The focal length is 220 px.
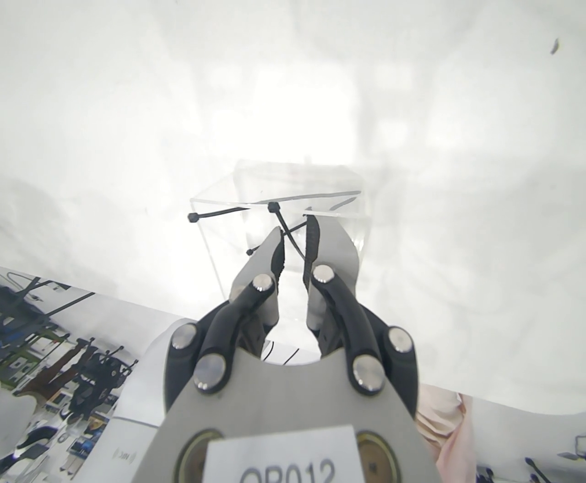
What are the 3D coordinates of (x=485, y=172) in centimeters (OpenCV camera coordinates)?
(9.4, -2.9, 10.3)

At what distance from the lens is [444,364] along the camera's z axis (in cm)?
20.2

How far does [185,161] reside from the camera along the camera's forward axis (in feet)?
0.47

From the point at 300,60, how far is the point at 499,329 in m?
0.23

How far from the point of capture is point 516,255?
123 millimetres

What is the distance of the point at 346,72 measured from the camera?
9.4 cm

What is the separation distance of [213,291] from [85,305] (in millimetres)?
3574

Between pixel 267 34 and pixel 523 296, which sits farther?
pixel 523 296

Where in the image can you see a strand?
(293, 245)

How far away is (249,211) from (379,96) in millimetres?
105

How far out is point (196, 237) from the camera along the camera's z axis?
18.5 cm

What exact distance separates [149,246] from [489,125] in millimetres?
274

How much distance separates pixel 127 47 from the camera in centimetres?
10.9

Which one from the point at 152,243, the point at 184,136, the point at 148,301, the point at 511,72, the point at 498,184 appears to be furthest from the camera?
the point at 148,301

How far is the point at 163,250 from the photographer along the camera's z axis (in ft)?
0.69

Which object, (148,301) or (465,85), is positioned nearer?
(465,85)

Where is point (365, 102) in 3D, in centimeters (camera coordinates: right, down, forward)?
(3.3, -6.2, 9.9)

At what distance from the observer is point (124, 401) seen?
0.39 metres
